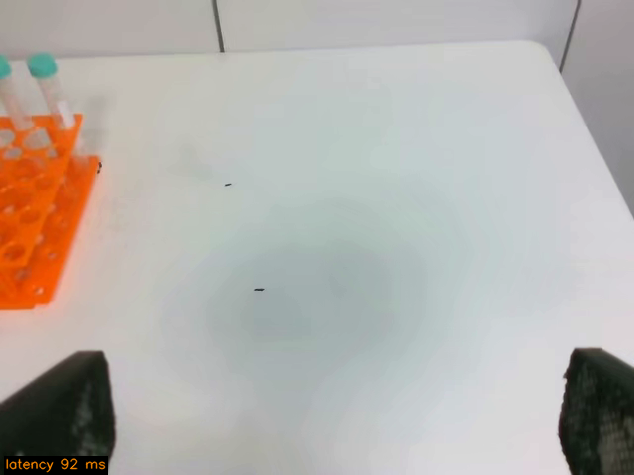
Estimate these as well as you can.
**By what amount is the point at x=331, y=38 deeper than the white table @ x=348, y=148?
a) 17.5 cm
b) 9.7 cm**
b) 9.7 cm

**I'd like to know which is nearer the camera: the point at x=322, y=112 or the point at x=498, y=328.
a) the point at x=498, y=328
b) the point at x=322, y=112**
a) the point at x=498, y=328

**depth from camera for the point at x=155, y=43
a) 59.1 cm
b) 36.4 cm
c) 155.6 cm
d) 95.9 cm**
a) 59.1 cm

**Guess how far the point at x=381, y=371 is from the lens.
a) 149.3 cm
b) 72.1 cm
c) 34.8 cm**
c) 34.8 cm

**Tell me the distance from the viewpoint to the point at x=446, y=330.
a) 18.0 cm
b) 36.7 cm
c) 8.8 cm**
b) 36.7 cm

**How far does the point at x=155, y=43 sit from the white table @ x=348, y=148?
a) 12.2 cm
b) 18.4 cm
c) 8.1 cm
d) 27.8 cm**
d) 27.8 cm

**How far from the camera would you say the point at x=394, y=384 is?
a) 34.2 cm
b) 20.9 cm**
a) 34.2 cm

